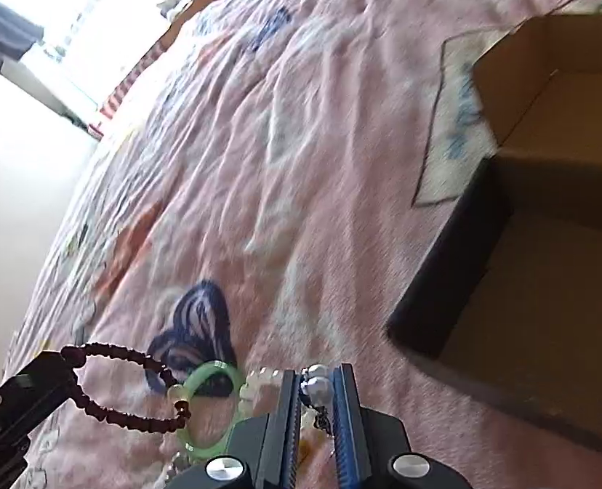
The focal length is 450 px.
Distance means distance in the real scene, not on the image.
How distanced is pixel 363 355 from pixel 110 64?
10.384 feet

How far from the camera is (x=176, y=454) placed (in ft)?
1.011

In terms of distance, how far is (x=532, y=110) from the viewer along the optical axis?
0.209 metres

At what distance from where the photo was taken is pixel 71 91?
2.765 metres

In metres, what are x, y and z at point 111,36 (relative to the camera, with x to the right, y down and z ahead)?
(-1.290, -1.431, 2.627)

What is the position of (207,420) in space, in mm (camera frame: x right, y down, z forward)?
(-70, 130, 310)

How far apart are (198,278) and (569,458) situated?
339mm

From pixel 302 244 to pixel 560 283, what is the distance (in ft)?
0.609

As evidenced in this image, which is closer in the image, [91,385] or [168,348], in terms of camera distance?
[168,348]

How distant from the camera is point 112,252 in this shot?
0.622m

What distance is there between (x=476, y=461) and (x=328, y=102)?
325mm

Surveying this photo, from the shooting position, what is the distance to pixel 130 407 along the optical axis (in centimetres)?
38.2

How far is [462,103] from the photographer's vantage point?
281mm

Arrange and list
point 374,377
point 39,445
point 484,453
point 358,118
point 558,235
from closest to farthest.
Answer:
point 484,453, point 558,235, point 374,377, point 358,118, point 39,445

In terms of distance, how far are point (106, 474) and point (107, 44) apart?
9.970ft

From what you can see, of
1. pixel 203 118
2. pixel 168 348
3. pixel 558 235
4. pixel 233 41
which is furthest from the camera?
pixel 233 41

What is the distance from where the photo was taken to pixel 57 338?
0.642 metres

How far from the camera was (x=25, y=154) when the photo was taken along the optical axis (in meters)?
1.851

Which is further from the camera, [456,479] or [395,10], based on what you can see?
[395,10]

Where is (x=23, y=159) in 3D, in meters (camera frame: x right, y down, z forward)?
(-1.337, -0.427, 1.838)

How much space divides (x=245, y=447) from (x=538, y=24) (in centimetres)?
27.1

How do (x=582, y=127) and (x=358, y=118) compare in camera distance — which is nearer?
(x=582, y=127)

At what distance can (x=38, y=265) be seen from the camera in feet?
5.830
